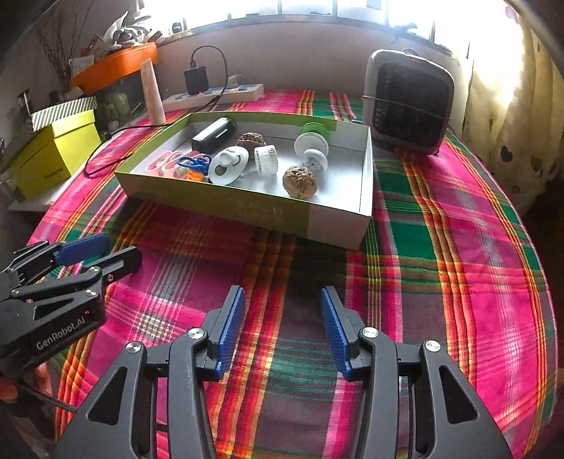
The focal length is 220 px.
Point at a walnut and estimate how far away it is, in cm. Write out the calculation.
Pixel: (300, 184)
Endpoints: (282, 182), (316, 182)
Span in the image = 316 - 282 = 34 px
Real span: about 2.6 cm
Distance from the camera = focal length * real span / span in the image = 220 * 2.6 / 34 = 16.8 cm
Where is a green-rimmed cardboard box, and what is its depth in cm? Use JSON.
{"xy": [335, 217], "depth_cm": 12.7}
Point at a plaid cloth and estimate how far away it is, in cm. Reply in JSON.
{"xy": [445, 265], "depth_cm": 13.2}
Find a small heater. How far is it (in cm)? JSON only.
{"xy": [408, 96], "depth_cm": 18.2}
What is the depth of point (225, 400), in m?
0.088
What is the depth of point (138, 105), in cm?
42.7
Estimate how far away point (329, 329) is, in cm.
9.5
